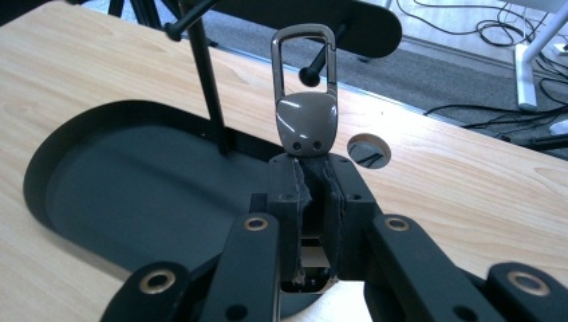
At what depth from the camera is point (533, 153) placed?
1.110 ft

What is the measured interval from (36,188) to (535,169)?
0.51 meters

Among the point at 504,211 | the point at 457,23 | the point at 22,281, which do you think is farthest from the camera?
the point at 457,23

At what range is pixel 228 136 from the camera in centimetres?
29.9

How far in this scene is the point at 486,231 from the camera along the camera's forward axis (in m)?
0.28

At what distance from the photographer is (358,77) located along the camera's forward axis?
4.633 ft

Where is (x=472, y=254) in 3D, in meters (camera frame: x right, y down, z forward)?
(0.174, 0.086, 0.267)

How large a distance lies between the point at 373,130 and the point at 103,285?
0.31 m

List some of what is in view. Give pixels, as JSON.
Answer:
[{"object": "grey metal carabiner clip", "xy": [307, 117]}]

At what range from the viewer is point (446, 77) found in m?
1.45

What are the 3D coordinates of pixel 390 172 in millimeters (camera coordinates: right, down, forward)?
(115, 13, 313)

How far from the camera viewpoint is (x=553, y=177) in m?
0.32

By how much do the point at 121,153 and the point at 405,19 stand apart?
1.87 metres

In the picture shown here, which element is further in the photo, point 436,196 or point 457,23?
point 457,23

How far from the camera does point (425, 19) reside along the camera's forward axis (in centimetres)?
173.0

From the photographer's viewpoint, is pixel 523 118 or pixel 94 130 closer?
pixel 94 130

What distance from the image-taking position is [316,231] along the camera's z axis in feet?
0.30

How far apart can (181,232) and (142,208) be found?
0.05 meters
